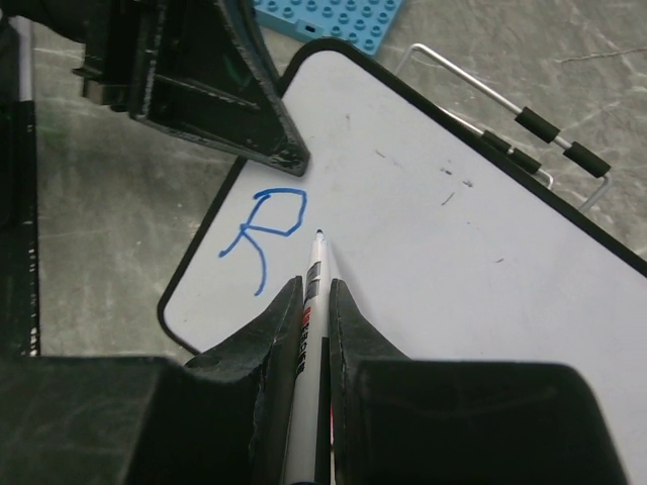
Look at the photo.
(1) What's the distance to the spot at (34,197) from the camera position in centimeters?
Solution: 33.1 centimeters
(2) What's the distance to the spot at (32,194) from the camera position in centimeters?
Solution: 33.2 centimeters
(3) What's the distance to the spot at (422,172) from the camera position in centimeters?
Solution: 19.5 centimeters
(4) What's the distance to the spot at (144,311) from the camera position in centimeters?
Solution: 31.1 centimeters
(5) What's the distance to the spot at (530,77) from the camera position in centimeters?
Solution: 36.8 centimeters
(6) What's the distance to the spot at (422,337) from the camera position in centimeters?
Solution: 22.0 centimeters
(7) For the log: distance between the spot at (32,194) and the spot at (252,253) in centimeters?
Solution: 23.5 centimeters
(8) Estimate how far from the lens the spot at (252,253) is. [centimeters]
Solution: 22.9 centimeters
